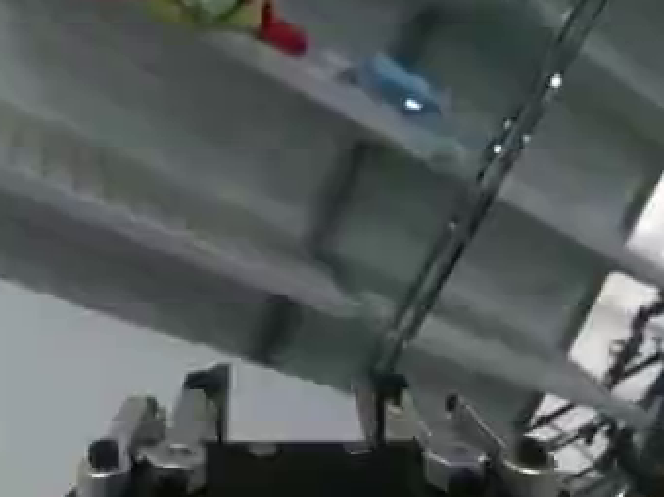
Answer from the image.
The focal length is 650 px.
depth from camera for the spot at pixel 490,378
Options: 9.2 ft | 6.5 ft
6.5 ft
depth from camera for the spot at pixel 333,208
Options: 9.3 ft | 5.2 ft | 16.5 ft
5.2 ft
depth from camera for the spot at pixel 85,196
Options: 3.4 ft | 1.7 ft
3.4 ft
depth from camera for the spot at pixel 449,227
Options: 7.2 ft | 4.0 ft
4.0 ft
depth from camera for the spot at pixel 130,44
Options: 8.5 ft | 2.1 ft | 1.1 ft | 4.3 ft
4.3 ft
depth from camera for the spot at pixel 140,26
Options: 4.2 ft | 2.2 ft
4.2 ft
How far is the spot at pixel 140,26 from the spot at pixel 490,378?
Options: 4.5 ft | 2.2 ft | 1.1 ft | 0.5 ft
4.5 ft
